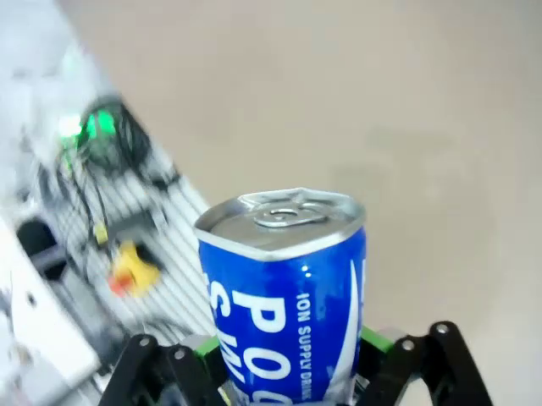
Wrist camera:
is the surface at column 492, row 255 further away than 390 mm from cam no
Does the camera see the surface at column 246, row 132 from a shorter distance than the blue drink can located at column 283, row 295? no
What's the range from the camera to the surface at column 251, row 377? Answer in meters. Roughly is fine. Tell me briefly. The estimated depth of the surface at column 251, row 377 from the camera is 0.09 m.
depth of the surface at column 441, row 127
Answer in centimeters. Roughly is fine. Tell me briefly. The surface at column 441, row 127 sits 23 cm from the camera.
